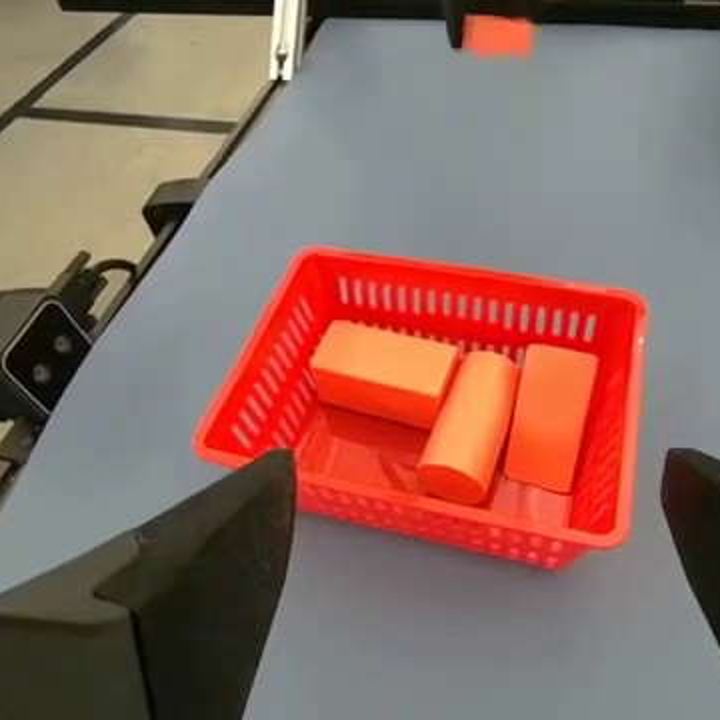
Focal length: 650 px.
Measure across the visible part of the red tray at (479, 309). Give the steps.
True size ≈ 14.8 cm
Opposite edges: (229, 376), (637, 437)
Apparent size = √((637 - 229)² + (437 - 376)²) = 413 px
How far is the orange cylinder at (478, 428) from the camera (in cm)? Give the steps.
True size ≈ 2.6 cm
Opposite edges: (441, 416), (504, 437)
Apparent size = √((504 - 441)² + (437 - 416)²) = 66 px
Depth = focal length × true size / apparent size = 650 × 2.6 / 66 = 25.6 cm
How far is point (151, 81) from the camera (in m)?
2.099
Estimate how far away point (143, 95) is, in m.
2.048
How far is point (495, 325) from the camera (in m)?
0.280
